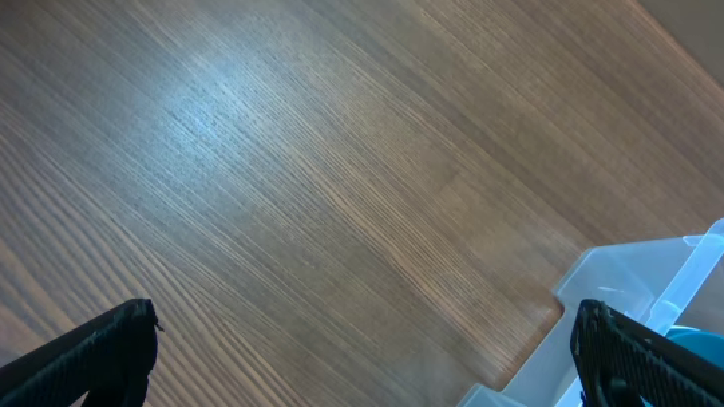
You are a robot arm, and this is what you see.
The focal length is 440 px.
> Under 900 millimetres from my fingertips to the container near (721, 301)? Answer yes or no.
yes
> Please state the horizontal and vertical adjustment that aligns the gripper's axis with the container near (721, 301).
right: 273 millimetres; down: 167 millimetres
